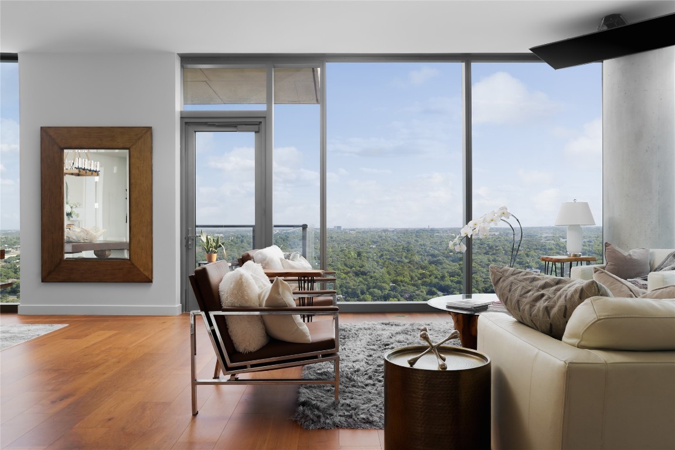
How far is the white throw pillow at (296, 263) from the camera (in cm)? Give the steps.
Edges: (281, 262), (309, 263)
Actual span ≈ 27.2 cm
Apparent span = √((309 − 281)² + (263 − 262)²) = 28 px
Focal length ≈ 460 px
Distance = focal length × actual span ÷ apparent span = 460 × 27.2 ÷ 28 = 446.9 cm
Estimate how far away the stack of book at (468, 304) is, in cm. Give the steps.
Edges: (447, 301), (497, 301)
Actual span ≈ 35.7 cm
Apparent span = 497 − 447 = 50 px
Distance = focal length × actual span ÷ apparent span = 460 × 35.7 ÷ 50 = 328.4 cm
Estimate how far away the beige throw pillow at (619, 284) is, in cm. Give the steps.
Edges: (593, 268), (643, 294)
Actual span ≈ 22.0 cm
Apparent span = √((643 − 593)² + (294 − 268)²) = 56 px
Distance = focal length × actual span ÷ apparent span = 460 × 22.0 ÷ 56 = 180.7 cm
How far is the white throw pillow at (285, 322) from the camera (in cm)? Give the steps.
Edges: (275, 278), (303, 343)
Actual span ≈ 38.7 cm
Apparent span = √((303 − 275)² + (343 − 278)²) = 71 px
Distance = focal length × actual span ÷ apparent span = 460 × 38.7 ÷ 71 = 250.7 cm
